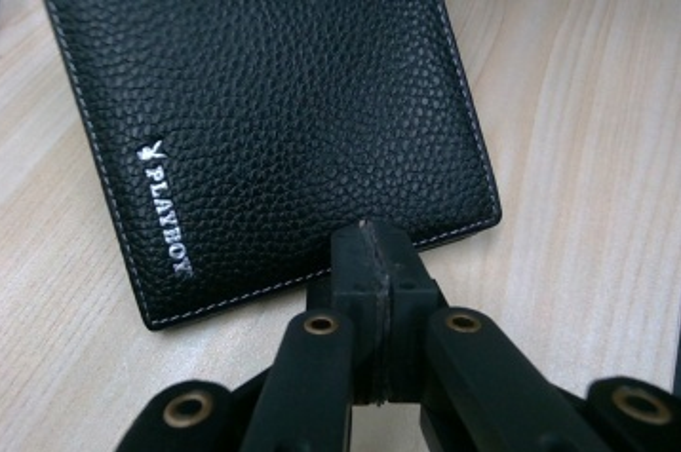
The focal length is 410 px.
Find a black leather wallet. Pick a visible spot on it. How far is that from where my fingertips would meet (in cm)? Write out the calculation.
Where the fingertips would meet: at (368, 255), depth: about 11.4 cm
Black leather wallet: at (278, 113), depth: about 9.6 cm
Ahead = object depth - fingertip depth = 9.6 - 11.4 = -1.8 cm
Right of the fingertips: about -2.2 cm
Down from the fingertips: about -3.4 cm
Total distance = sqrt(ahead^2 + right^2 + down^2) = sqrt((-1.8)^2 + (-2.2)^2 + (-3.4)^2) = 4.4 cm
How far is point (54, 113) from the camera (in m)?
0.145
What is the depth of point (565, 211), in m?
0.125
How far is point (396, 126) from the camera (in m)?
0.102
